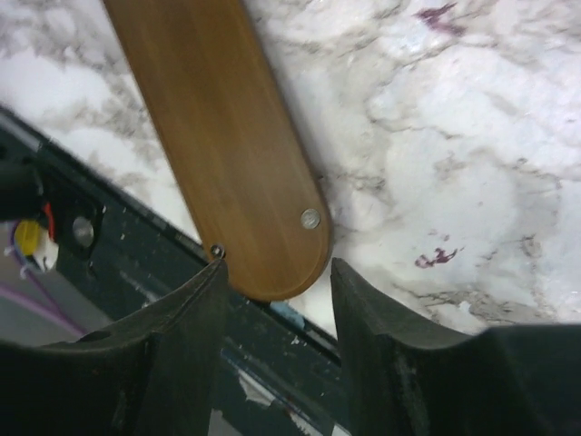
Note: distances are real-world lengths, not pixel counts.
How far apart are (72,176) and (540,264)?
402 millimetres

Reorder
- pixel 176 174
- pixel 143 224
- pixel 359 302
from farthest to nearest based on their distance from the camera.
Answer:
pixel 143 224 → pixel 176 174 → pixel 359 302

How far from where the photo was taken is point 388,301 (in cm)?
9.7

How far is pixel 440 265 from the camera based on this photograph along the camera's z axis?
0.22 m

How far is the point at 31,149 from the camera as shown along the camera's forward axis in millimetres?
377

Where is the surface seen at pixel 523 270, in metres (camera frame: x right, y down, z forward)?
(0.129, 0.028, 0.198)

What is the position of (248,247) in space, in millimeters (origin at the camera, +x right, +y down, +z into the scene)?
(-31, 18, 244)

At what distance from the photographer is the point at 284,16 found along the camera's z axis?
0.747ft

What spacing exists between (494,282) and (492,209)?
4.3cm

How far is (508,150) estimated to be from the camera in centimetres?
18.9

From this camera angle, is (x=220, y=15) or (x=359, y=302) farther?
(x=220, y=15)

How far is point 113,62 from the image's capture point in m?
0.30

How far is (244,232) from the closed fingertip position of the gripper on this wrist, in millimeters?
98

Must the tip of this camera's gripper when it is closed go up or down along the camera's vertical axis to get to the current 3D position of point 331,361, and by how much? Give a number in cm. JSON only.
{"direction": "down", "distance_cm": 8.7}

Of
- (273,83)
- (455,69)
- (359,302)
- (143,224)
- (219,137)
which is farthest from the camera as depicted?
(143,224)

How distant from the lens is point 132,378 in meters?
0.06

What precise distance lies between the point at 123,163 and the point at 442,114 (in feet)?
0.88

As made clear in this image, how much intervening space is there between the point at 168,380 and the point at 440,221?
0.18 metres

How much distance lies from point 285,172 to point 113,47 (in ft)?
0.67

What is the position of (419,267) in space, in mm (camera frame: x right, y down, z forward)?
(79, 29, 223)

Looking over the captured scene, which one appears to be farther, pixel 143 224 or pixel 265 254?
pixel 143 224

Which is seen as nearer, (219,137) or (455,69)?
(455,69)

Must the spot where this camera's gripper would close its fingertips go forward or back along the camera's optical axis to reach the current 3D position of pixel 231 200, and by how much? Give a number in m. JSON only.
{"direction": "forward", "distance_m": 0.093}

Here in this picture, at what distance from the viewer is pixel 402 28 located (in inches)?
7.86

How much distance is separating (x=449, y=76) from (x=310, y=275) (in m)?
0.14

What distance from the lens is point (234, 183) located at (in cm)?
23.9

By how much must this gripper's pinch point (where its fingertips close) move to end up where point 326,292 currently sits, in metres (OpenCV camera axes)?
(0.029, 0.032, 0.106)
